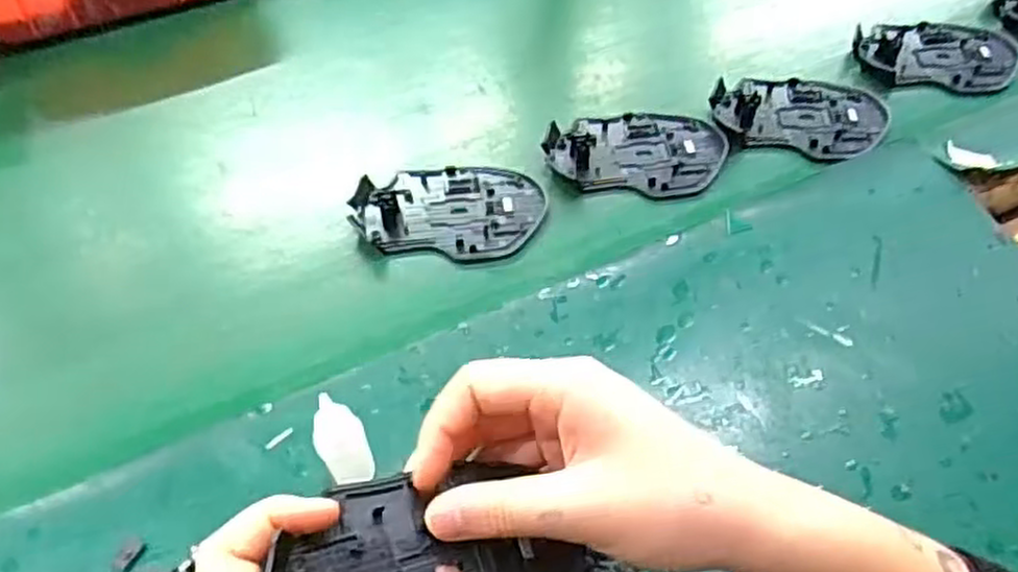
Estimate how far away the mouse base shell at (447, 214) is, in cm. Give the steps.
Edge pixels: (346, 202), (548, 208)
True span ~ 12.4 cm
Span in the image = sqrt((548 - 346)**2 + (208 - 202)**2) = 202 px
Focal length ~ 780 px
Depth = focal length * true span / span in the image = 780 * 12.4 / 202 = 47.9 cm
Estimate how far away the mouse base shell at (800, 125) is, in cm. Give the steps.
Edge pixels: (708, 99), (887, 132)
True span ~ 12.3 cm
Span in the image = sqrt((887 - 708)**2 + (132 - 99)**2) = 182 px
Depth = focal length * true span / span in the image = 780 * 12.3 / 182 = 52.7 cm
